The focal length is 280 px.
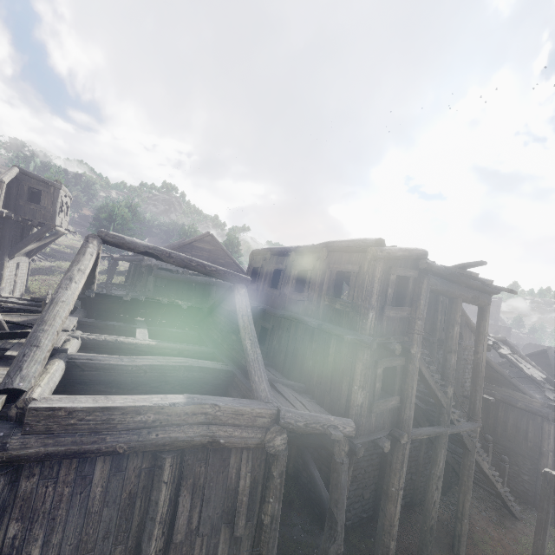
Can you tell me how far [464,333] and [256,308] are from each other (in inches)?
440

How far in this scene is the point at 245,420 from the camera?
575cm

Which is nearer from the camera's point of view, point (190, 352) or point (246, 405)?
point (246, 405)

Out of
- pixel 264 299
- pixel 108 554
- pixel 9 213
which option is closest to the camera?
pixel 108 554

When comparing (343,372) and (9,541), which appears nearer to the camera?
(9,541)

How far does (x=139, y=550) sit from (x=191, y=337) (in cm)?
713

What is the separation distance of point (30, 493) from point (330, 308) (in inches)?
312

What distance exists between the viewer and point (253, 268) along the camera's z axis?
15359 mm

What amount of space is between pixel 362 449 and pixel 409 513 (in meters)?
8.26

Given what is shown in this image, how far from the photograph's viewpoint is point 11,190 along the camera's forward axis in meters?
17.5

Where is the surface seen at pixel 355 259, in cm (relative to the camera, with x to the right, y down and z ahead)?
(251, -57, 888)

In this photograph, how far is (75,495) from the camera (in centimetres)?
443

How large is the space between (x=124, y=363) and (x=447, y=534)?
48.7ft

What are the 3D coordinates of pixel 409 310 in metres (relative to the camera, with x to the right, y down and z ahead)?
(4.28, 1.05, 8.98)

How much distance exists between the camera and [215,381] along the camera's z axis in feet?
25.4

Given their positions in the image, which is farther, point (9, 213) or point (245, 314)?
point (9, 213)

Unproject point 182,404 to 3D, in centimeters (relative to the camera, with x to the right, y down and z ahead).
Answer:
(-178, 239, 521)

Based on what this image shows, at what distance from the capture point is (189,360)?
7824mm

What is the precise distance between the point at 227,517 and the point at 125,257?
23676 millimetres

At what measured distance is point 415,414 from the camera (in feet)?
40.6

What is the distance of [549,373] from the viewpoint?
25625mm

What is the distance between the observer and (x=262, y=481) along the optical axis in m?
5.96

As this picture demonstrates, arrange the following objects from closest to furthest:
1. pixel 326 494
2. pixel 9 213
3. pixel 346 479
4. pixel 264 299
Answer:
pixel 346 479 < pixel 326 494 < pixel 264 299 < pixel 9 213
